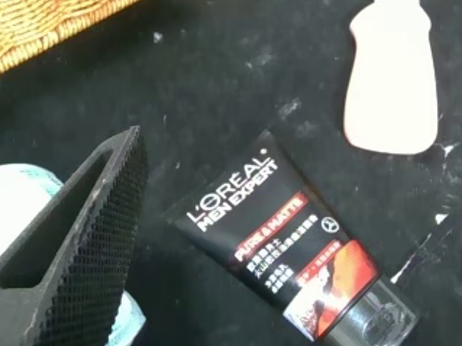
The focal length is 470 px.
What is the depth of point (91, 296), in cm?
8.8
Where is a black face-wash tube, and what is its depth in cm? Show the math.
Position in the image: (257, 219)
Endpoints: (262, 298), (344, 231)
Apparent size = sqrt((344 - 262)^2 + (298 - 231)^2) = 106 px
True size: about 5.1 cm
Depth = focal length * true size / apparent size = 470 * 5.1 / 106 = 22.6 cm
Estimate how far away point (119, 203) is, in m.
0.103
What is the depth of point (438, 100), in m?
0.307
